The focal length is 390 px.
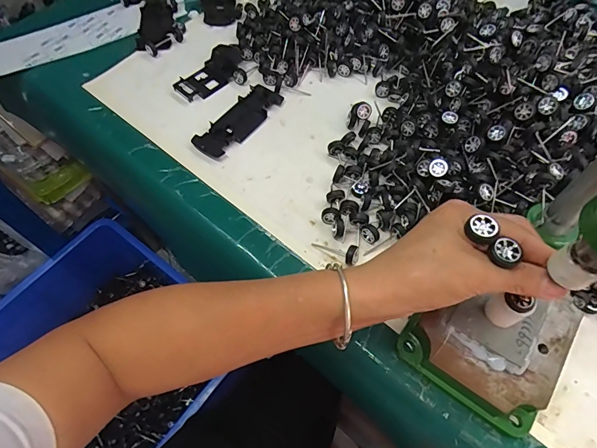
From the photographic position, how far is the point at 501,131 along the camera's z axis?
0.394 m

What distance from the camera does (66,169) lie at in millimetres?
803

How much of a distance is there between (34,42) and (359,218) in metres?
0.553

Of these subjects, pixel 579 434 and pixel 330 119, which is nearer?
pixel 579 434

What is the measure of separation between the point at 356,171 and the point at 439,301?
21.0 centimetres

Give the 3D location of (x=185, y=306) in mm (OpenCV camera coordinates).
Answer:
(-80, 58, 275)

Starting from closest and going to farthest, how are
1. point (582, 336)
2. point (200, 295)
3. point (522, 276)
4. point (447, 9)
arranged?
point (522, 276) → point (200, 295) → point (582, 336) → point (447, 9)

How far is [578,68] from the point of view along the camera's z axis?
400 mm

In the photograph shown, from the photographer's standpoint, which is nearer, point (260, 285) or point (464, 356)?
point (260, 285)

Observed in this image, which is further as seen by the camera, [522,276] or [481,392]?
[481,392]

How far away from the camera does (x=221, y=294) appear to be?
0.280 metres

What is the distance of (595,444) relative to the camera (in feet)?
1.001

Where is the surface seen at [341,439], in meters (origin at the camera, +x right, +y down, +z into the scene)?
(0.113, 0.562, 1.010)

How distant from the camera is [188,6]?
597mm

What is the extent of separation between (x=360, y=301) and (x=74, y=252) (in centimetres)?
84.8

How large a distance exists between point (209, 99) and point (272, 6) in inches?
7.77

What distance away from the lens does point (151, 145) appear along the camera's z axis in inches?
17.77

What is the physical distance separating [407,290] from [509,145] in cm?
24.0

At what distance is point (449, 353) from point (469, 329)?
0.082 feet

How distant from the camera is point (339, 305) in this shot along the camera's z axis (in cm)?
25.5

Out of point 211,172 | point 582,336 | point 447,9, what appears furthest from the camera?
point 447,9

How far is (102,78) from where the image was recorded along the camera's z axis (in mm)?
517

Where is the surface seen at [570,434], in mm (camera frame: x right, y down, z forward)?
(217, 168, 309)
